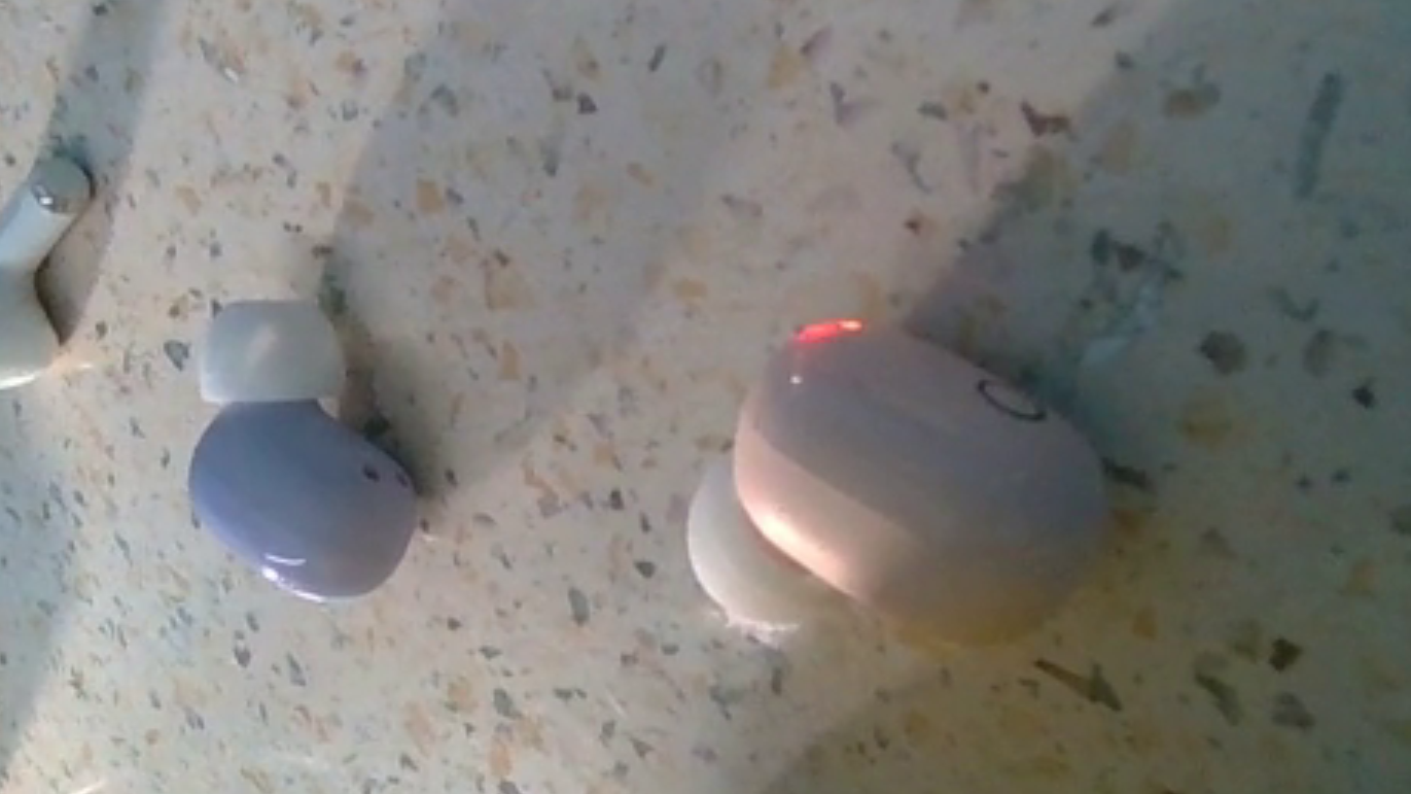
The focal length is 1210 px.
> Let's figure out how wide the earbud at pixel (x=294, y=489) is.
0.5 in.
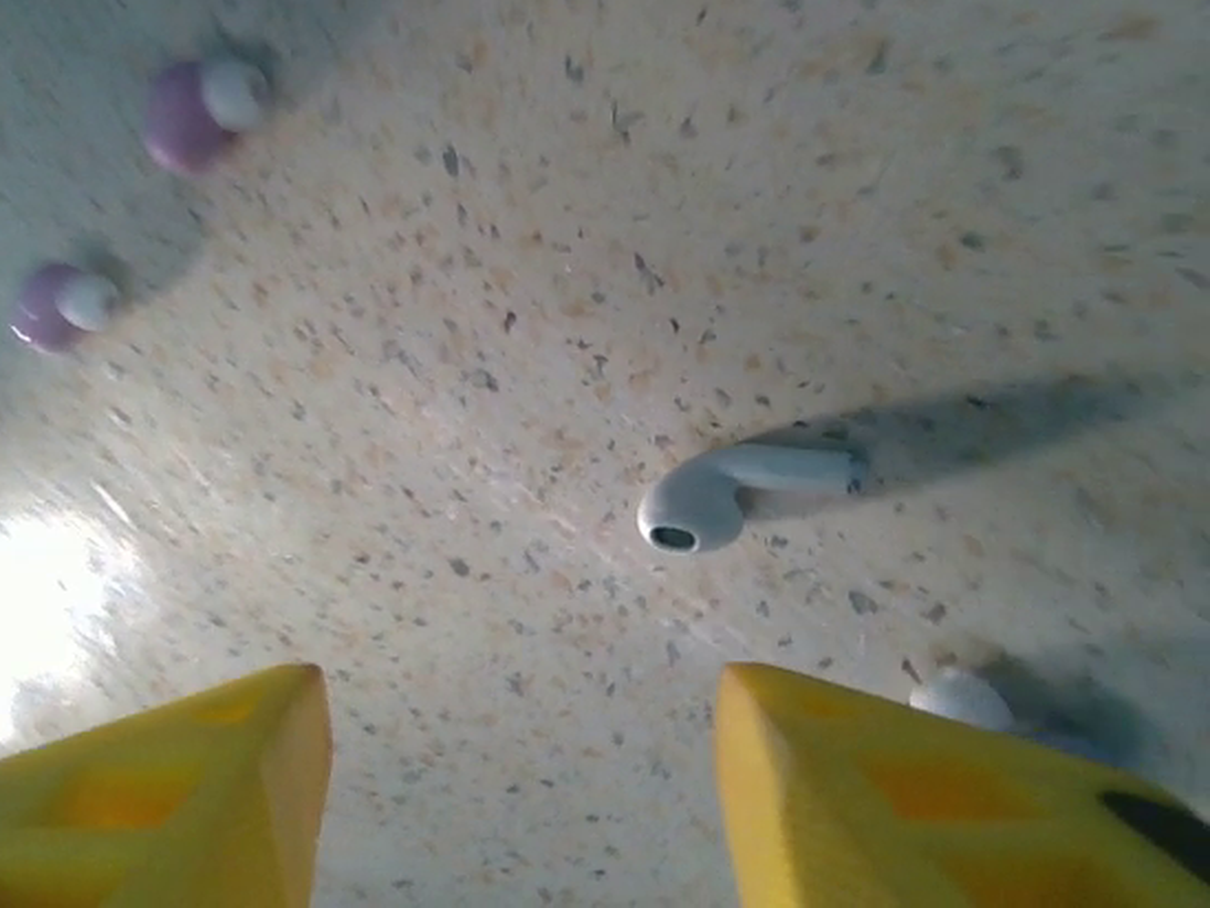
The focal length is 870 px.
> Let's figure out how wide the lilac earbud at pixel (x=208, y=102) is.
0.7 in.
